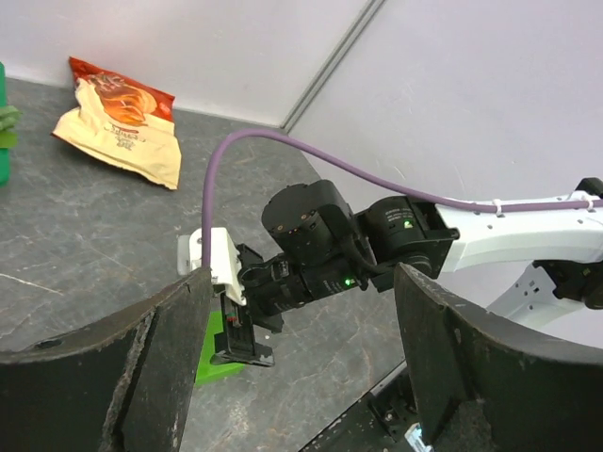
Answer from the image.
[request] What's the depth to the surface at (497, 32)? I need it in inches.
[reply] 30.5in
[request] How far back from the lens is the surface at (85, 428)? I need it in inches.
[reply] 2.6in
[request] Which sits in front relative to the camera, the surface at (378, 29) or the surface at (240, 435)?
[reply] the surface at (240, 435)
